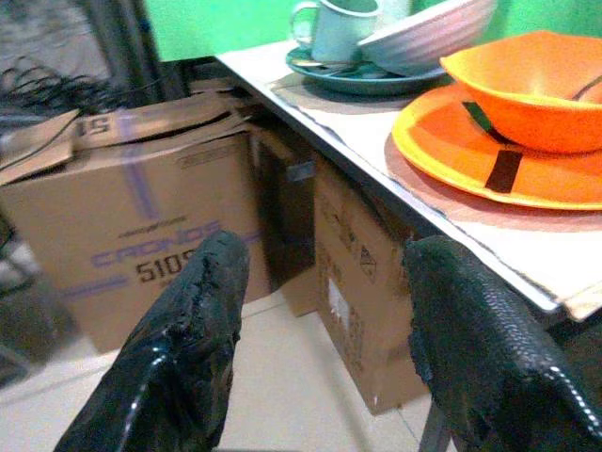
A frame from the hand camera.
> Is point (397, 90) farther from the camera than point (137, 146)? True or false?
False.
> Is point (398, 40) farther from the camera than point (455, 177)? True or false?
True.
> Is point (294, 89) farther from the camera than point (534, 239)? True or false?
True.
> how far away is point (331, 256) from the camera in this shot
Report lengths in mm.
740 millimetres.
